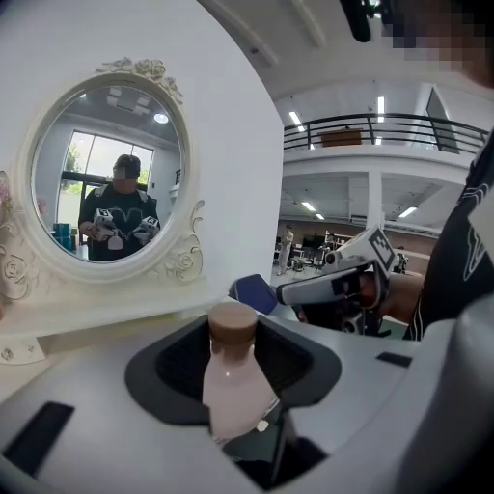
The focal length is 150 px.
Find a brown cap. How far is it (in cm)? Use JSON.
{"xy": [232, 324], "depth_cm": 8.4}
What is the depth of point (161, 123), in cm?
38.1
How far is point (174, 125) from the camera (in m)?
0.405
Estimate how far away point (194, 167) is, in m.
0.471
